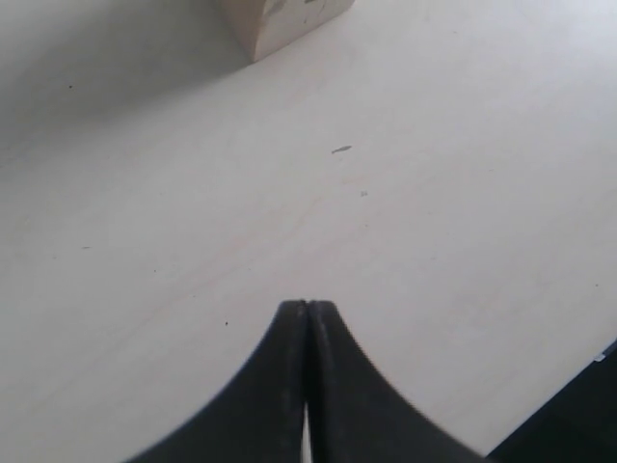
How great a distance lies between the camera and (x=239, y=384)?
7.9 centimetres

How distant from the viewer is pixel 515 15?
1.109ft

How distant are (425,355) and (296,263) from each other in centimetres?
10.0

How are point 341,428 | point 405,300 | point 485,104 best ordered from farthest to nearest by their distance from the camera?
point 485,104, point 405,300, point 341,428

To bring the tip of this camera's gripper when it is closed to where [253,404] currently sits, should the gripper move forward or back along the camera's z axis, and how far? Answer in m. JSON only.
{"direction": "back", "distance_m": 0.047}

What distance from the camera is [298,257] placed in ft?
0.959

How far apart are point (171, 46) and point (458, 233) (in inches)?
8.55

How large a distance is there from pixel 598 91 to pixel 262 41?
24.6 cm

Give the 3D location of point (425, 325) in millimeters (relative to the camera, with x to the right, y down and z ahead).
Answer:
(76, 73, 303)

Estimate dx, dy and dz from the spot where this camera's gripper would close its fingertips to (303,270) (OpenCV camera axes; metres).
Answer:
(-0.004, 0.005, 0.172)

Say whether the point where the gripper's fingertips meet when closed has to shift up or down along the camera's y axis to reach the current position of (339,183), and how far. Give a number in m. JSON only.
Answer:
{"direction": "up", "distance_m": 0.049}

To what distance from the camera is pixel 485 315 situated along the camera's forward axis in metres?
0.311

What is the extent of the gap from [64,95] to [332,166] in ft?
0.535

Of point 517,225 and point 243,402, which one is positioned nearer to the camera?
point 243,402

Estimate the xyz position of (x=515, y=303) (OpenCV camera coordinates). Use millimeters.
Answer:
(138, 61, 316)

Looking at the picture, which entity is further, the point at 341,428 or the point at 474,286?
the point at 474,286

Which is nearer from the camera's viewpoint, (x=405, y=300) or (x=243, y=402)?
(x=243, y=402)

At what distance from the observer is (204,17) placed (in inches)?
11.71

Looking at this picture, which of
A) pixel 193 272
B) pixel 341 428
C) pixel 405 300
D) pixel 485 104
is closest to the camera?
pixel 341 428

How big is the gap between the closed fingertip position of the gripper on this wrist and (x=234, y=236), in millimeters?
174

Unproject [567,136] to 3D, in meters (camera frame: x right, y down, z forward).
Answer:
(0.183, -0.052, 0.336)

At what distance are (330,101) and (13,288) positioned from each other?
213mm

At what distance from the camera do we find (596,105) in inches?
13.52

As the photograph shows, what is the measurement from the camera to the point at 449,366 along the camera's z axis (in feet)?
0.993

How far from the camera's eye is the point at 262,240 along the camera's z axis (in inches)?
11.39

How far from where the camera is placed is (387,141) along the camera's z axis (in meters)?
0.311

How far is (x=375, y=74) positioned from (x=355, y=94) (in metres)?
0.020
